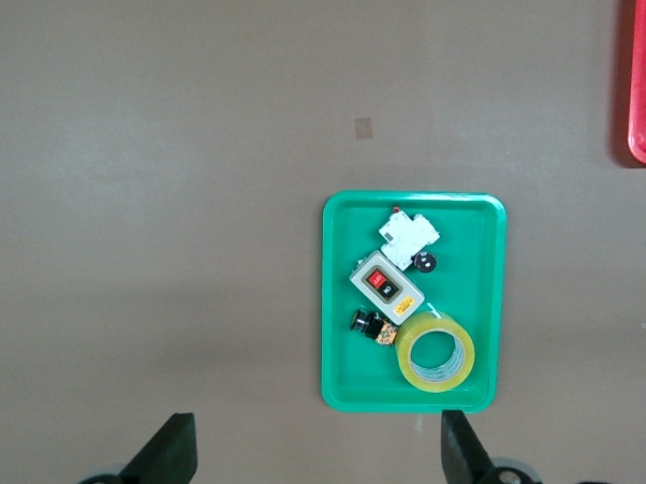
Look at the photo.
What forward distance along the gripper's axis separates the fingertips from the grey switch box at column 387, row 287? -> 16.4 inches
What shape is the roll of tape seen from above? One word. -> Ring
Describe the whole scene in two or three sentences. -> A green tray sits on a plain grey-brown surface, holding a roll of yellowish tape, a grey box with a red and black switch, a white module-like part and some small black parts. The edge of a red object shows at the upper right. Two dark gripper fingers poke in from the bottom of the frame.
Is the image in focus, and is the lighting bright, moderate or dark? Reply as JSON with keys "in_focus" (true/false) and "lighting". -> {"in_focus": true, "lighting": "moderate"}
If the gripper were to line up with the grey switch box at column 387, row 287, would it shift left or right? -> Right
